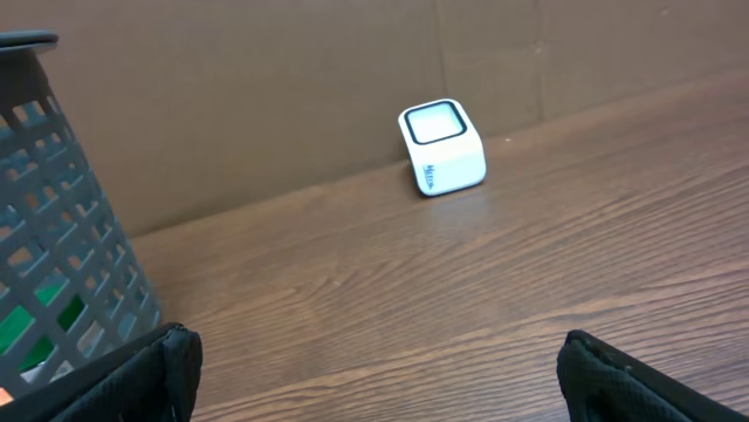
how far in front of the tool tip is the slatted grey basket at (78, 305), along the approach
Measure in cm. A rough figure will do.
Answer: 13 cm.
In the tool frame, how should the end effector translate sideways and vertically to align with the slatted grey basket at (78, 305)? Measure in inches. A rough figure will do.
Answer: Left 8 in and down 4 in.
